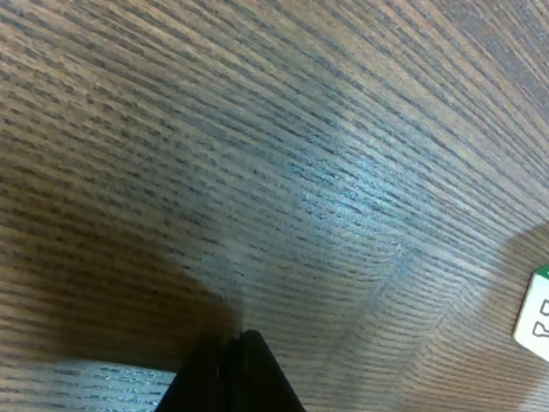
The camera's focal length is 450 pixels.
Work out how far the surface at [107, 15] is from the camera's viewpoint.
(A) 4 cm
(B) 2 cm
(C) 6 cm
(C) 6 cm
please estimate depth for the surface at [472, 70]
(A) 21 cm
(B) 43 cm
(C) 11 cm
(C) 11 cm
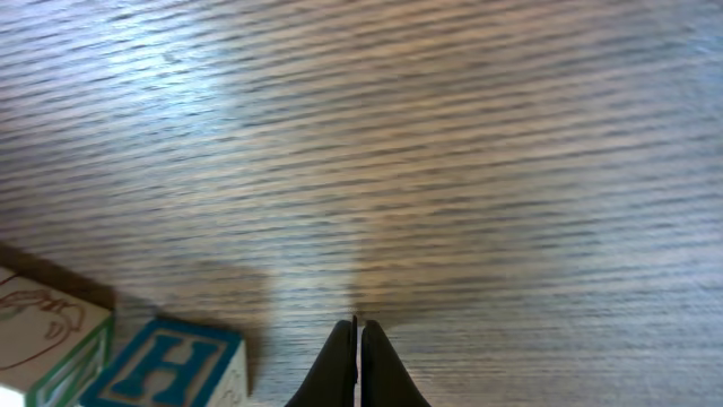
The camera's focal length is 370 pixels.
Work out how far the surface at [247, 157] is from the camera's viewpoint.
(A) 5 cm
(B) 8 cm
(B) 8 cm
please estimate depth for the surface at [197, 96]
(A) 8 cm
(B) 3 cm
(C) 14 cm
(D) 5 cm
(A) 8 cm
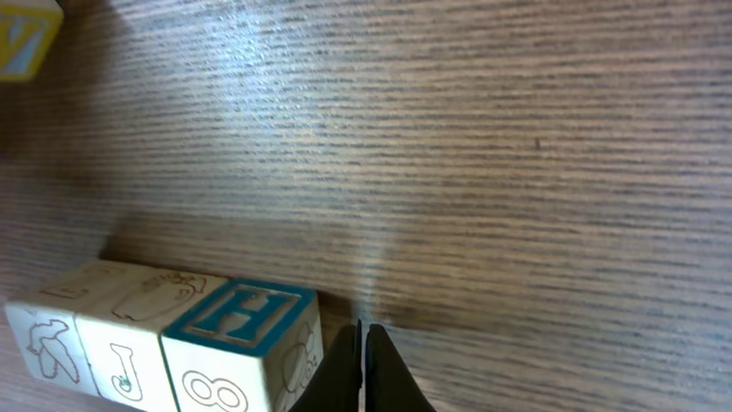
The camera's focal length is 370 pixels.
Work out how far the surface at [278, 253] is from the camera's viewpoint.
(A) 11 cm
(B) 3 cm
(C) 6 cm
(D) 2 cm
(A) 11 cm
please estimate depth for the surface at [295, 362]
(A) 10 cm
(B) 6 cm
(A) 10 cm
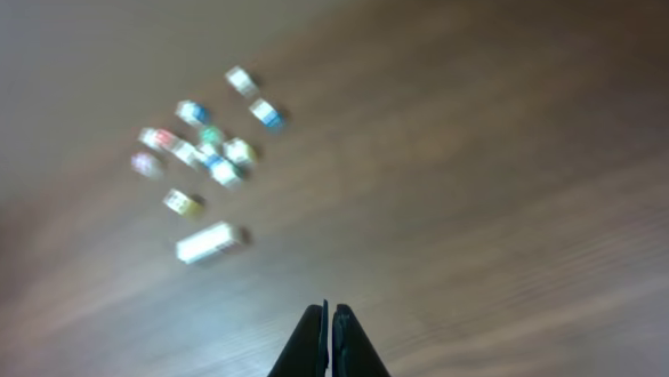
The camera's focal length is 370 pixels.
Work out how far the surface at [266, 87] is from the camera's viewpoint.
(A) 103 cm
(B) 70 cm
(B) 70 cm
please estimate depth for the surface at [32, 353]
(A) 65 cm
(B) 33 cm
(A) 65 cm
